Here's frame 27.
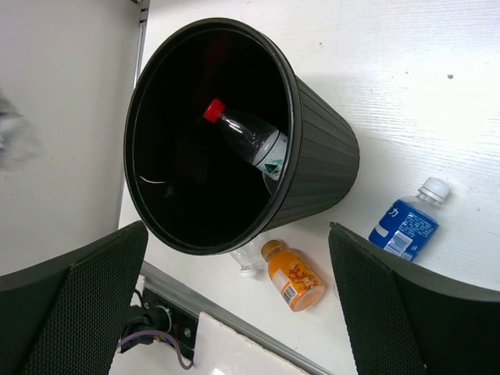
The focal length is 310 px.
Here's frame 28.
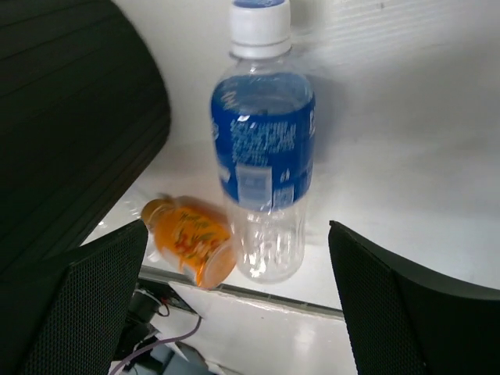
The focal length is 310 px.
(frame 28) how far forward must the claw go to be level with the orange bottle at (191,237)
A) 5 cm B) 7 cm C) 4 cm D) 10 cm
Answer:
B
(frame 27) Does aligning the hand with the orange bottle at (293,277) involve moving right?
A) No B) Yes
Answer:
B
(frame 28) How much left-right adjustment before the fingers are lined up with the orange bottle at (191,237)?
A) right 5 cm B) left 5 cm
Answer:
B
